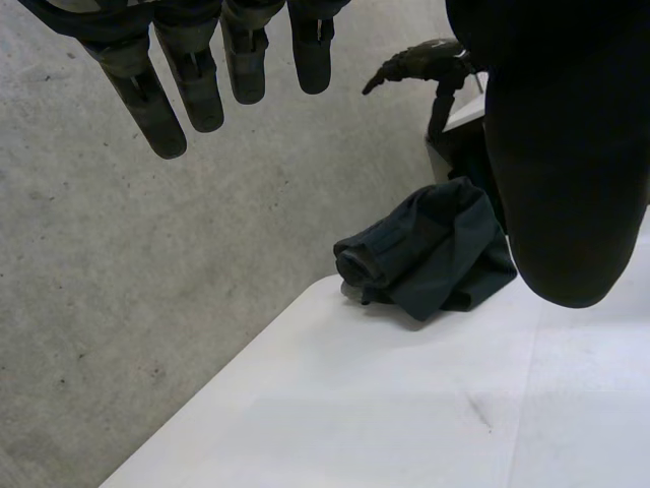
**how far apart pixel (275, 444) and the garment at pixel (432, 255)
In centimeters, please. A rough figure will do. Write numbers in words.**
thirty-two centimetres

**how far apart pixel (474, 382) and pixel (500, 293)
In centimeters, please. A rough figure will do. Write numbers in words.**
seventeen centimetres

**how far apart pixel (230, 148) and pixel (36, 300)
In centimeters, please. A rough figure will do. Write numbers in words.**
forty-seven centimetres

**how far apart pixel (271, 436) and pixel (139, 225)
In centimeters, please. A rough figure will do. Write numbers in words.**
forty-two centimetres

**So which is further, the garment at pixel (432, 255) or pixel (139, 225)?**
pixel (139, 225)

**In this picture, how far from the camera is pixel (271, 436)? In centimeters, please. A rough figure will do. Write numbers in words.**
forty-eight centimetres

